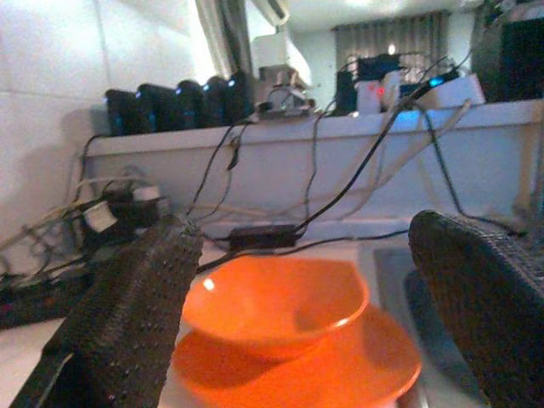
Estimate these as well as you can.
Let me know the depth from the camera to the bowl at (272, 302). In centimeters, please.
42.0

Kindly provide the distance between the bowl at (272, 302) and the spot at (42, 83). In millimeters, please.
673

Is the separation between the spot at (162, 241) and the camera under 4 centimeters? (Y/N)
N

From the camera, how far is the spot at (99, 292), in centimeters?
6.3

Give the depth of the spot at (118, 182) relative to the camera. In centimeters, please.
76.5

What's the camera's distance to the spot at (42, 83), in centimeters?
71.1

